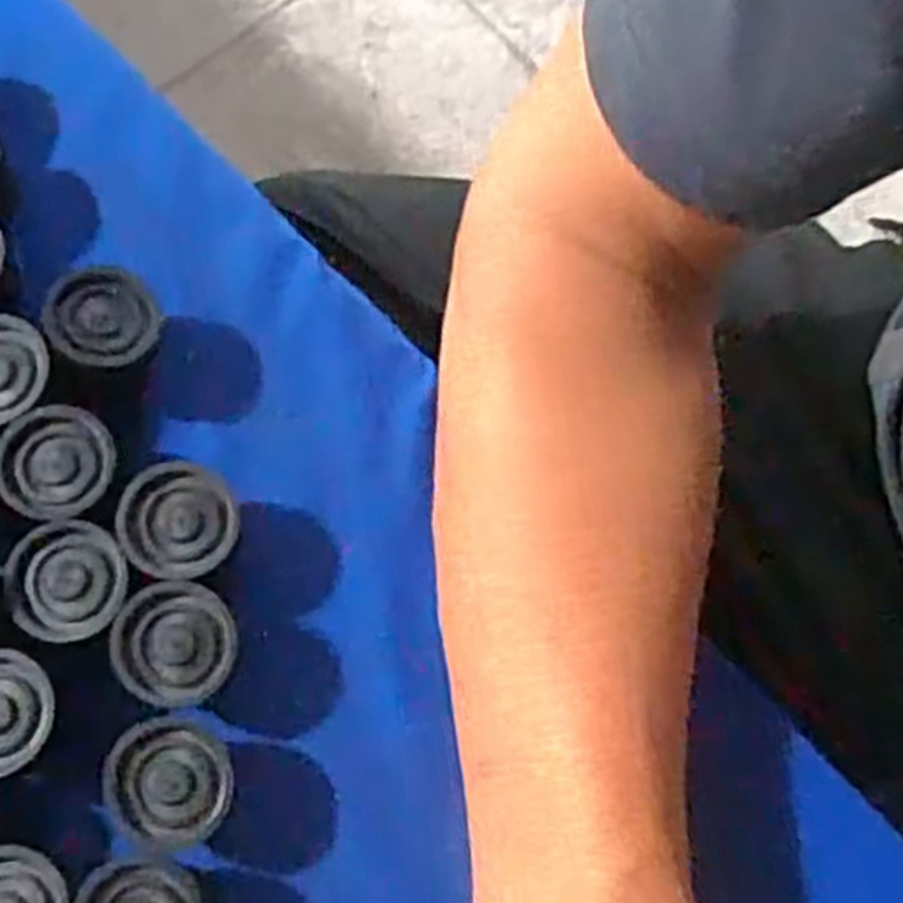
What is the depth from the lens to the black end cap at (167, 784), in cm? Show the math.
Edges: (167, 717), (167, 849)
True size across the view ≈ 3.8 cm
Apparent size = 849 − 717 = 132 px
Focal length ≈ 1110 px
Depth = focal length × true size ÷ apparent size = 1110 × 3.8 ÷ 132 = 32.0 cm
